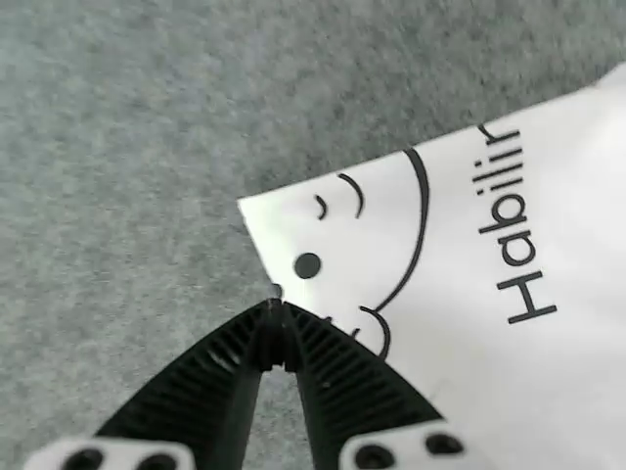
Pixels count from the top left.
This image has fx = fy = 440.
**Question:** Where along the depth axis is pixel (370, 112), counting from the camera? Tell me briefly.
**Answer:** 18.5 cm or so.

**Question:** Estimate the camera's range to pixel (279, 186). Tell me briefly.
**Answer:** Estimated at 18.7 cm.

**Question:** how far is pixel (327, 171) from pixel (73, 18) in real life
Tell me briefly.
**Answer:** I get 12.1 cm.

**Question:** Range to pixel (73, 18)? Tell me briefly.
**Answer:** I'd say 18.2 cm.

